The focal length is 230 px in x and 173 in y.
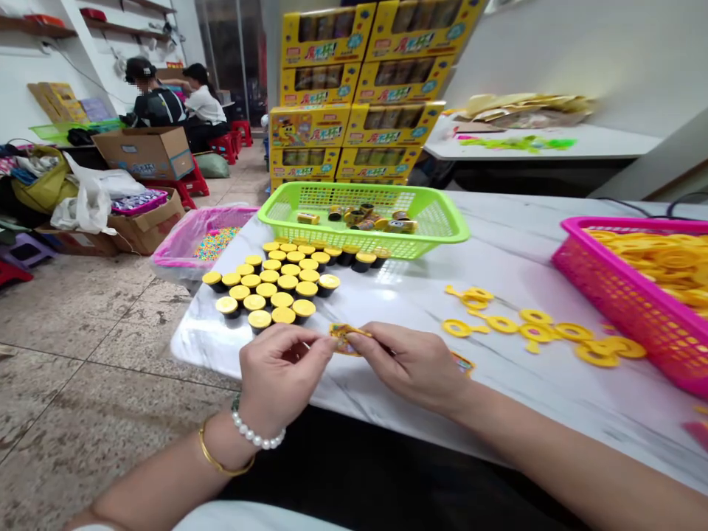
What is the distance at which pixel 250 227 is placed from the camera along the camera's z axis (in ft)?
1.664

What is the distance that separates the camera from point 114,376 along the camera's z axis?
654mm

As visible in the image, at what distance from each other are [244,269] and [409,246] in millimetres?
286

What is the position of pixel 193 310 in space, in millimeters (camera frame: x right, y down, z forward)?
(-239, 98, 304)

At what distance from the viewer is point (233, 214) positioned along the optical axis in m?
0.640

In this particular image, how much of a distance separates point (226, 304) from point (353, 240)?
0.274m

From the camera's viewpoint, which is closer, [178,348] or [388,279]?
[178,348]

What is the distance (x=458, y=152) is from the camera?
113.6 cm

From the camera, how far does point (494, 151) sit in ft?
3.903

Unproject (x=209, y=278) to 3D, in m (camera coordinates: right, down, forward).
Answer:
(-0.214, 0.027, 0.314)

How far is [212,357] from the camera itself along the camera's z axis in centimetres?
26.4

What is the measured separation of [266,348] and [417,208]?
53.9cm

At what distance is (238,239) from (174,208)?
46.45 inches

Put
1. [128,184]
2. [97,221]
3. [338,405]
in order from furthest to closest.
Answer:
1. [128,184]
2. [97,221]
3. [338,405]

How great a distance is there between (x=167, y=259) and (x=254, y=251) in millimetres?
209

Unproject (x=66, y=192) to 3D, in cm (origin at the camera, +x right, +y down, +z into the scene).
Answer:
(-161.6, -59.9, 81.5)

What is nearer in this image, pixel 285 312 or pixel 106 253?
pixel 285 312

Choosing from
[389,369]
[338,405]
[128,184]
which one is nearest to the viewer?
[389,369]

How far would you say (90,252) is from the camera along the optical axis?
40.31 inches

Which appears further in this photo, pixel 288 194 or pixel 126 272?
pixel 126 272

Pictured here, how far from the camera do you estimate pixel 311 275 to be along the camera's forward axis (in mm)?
374

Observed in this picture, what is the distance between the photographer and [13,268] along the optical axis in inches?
27.84

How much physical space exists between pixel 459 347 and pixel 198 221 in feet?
2.225
